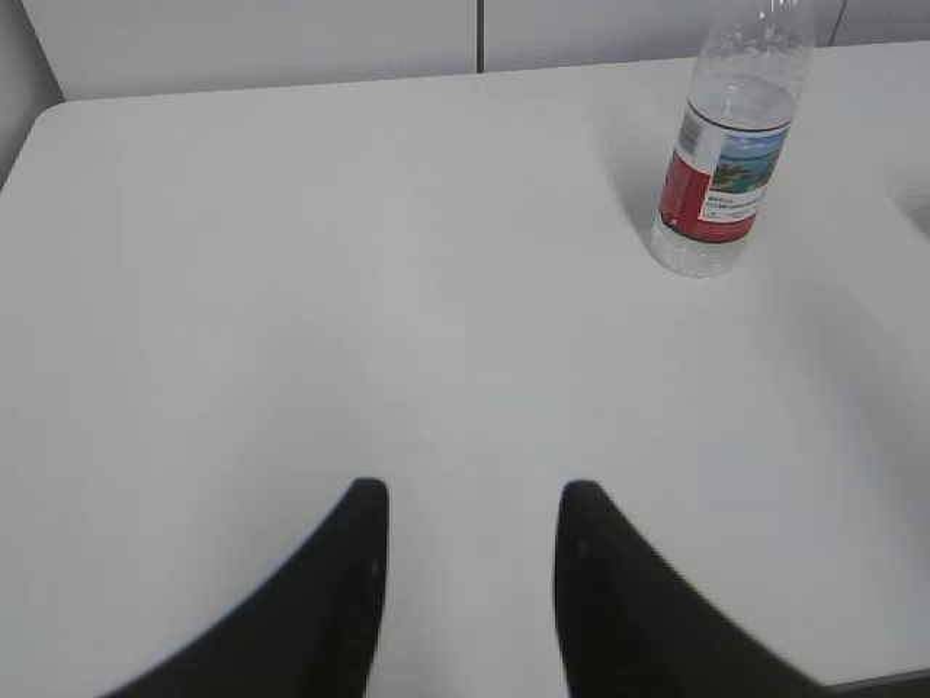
What forward distance along the approach axis separates the fingertips from the bottle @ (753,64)? ~328 mm
up or down in the picture so the gripper points at the bottle up
is the bottle on the gripper's right side
(Y/N) Y
